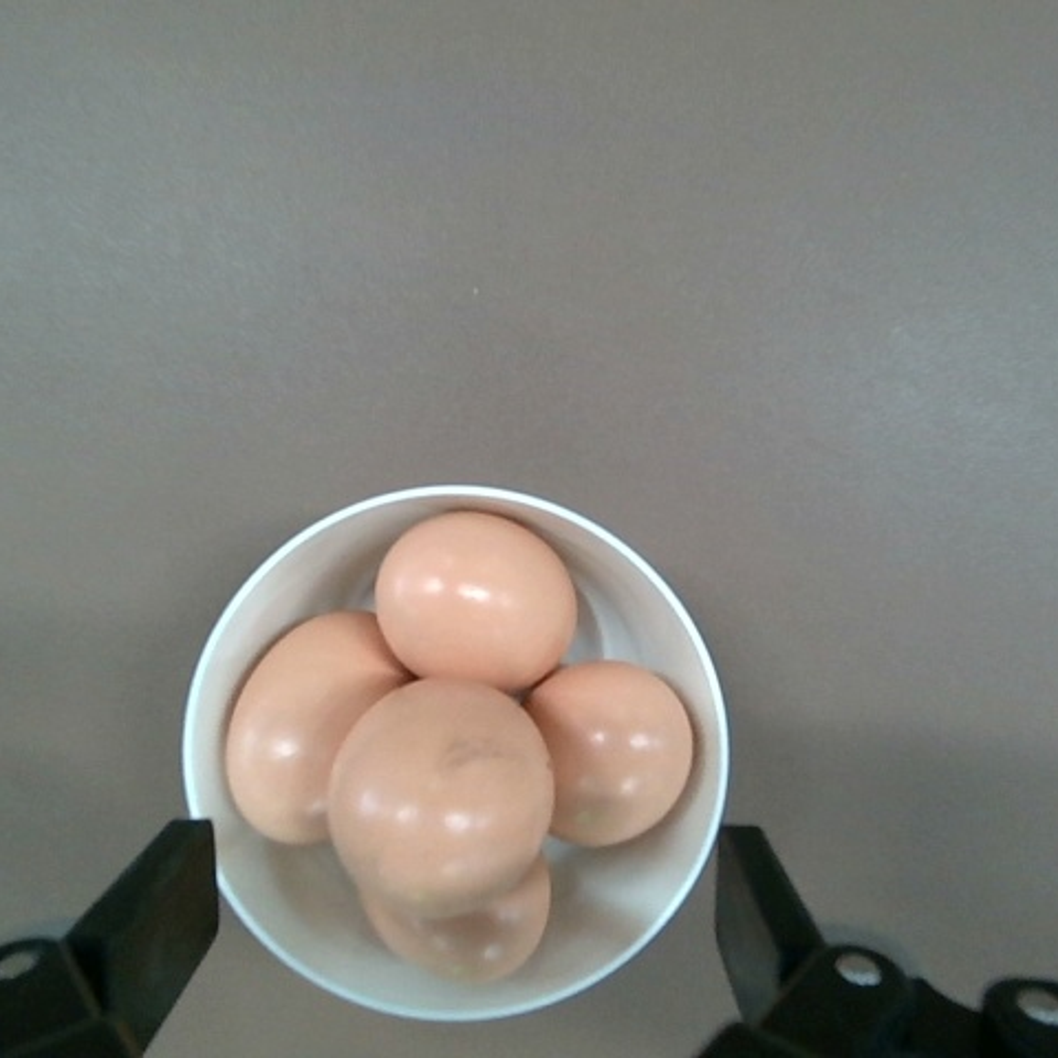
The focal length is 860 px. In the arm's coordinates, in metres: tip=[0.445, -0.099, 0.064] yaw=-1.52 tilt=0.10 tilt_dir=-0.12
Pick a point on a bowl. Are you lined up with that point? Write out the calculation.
Bowl: at (292, 893)
Spot straight below the gripper: (473, 842)
Offset right in the image: about -0.042 m
Offset up in the image: about -0.021 m
Image right, in the arm's axes = (cos(yaw), sin(yaw)) = (cos(-1.52), sin(-1.52)) = (0.051, -0.999)
Image up, in the arm's axes = (-sin(yaw), cos(yaw)) = (0.999, 0.051)
Move = offset right * image right + offset up * image up = -0.042 * (0.051, -0.999) + (-0.021) * (0.999, 0.051) = (-0.023, 0.041) m
Goal = tip + move = (0.445, -0.099) + (-0.023, 0.041) = (0.422, -0.058) m
Length of the move = sqrt((-0.023)^2 + 0.041^2) = 0.047 m
Lined up (within 0.02 m)? 0.047 >= 0.02, so no
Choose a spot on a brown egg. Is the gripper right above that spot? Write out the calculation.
Brown egg: at (331, 666)
Spot straight below the gripper: (473, 842)
Offset right in the image: about -0.031 m
Offset up in the image: about 0.031 m
Image right, in the arm's axes = (cos(yaw), sin(yaw)) = (cos(-1.52), sin(-1.52)) = (0.051, -0.999)
Image up, in the arm's axes = (-sin(yaw), cos(yaw)) = (0.999, 0.051)
Move = offset right * image right + offset up * image up = -0.031 * (0.051, -0.999) + 0.031 * (0.999, 0.051) = (0.029, 0.033) m
Goal = tip + move = (0.445, -0.099) + (0.029, 0.033) = (0.474, -0.066) m
Length of the move = sqrt(0.029^2 + 0.033^2) = 0.044 m
Lined up (within 0.02 m)? 0.044 >= 0.02, so no
